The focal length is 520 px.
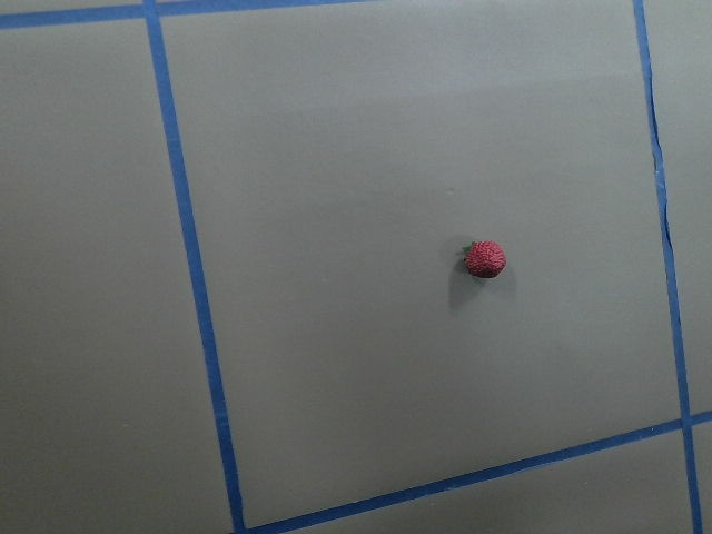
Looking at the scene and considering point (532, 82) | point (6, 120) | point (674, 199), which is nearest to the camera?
point (6, 120)

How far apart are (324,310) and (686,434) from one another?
35.4 cm

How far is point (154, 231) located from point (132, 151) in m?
0.059

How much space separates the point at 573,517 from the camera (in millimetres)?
449

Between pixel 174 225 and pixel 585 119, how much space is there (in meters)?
0.347

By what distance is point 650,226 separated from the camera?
455mm

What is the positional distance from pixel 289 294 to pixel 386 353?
90 millimetres

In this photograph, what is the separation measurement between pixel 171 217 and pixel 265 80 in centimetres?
12.3

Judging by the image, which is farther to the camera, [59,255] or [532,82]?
[532,82]

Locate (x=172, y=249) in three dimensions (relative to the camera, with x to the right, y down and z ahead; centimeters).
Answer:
(-13.4, -1.5, 37.8)

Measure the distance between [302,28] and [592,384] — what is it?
1.241 ft

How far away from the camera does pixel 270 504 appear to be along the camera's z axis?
39.7 cm

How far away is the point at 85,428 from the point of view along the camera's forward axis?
1.214ft

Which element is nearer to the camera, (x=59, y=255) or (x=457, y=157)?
(x=59, y=255)

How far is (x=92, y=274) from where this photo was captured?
0.368 metres

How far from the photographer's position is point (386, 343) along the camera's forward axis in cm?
41.1

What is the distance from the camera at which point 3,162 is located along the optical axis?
0.355 meters

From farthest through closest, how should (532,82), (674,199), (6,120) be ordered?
(674,199)
(532,82)
(6,120)

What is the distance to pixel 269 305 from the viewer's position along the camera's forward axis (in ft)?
1.289

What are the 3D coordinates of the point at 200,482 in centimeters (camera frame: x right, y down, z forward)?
(-11.6, 15.9, 38.7)

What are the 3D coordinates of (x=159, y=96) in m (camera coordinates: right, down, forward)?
(-0.142, -0.125, 0.373)

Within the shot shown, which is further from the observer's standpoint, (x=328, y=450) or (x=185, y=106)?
(x=328, y=450)

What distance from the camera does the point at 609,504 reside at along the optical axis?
1.494ft
